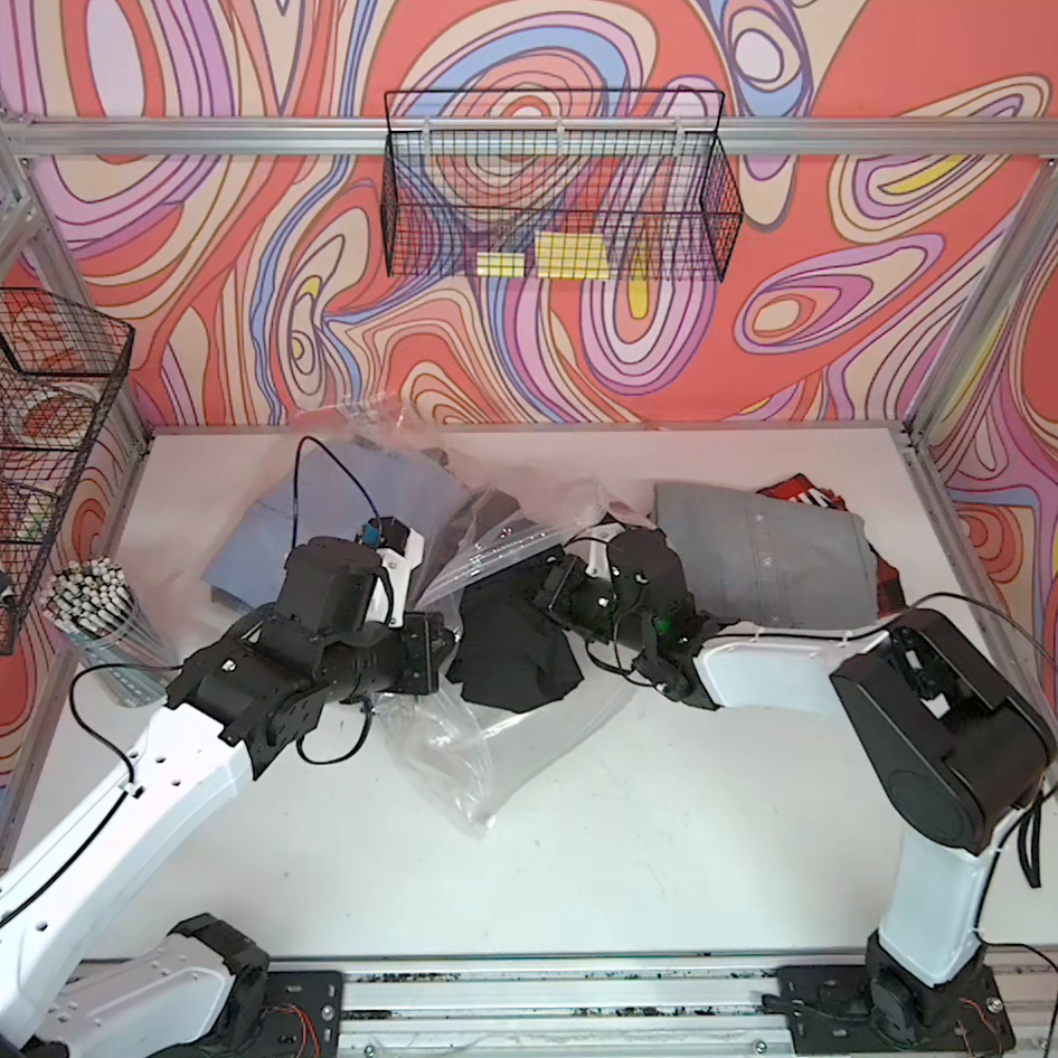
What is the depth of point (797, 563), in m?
0.98
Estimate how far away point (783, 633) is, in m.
0.64
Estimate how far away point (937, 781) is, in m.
0.49
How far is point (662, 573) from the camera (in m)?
0.74
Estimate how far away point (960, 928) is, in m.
0.59
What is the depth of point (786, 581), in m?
0.95
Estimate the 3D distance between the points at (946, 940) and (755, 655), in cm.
23.9
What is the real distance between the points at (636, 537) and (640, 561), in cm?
4.7
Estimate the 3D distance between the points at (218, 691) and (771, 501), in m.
0.79
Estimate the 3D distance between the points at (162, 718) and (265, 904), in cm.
45.8
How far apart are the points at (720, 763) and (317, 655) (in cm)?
53.8
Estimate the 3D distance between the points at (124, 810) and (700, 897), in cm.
58.5
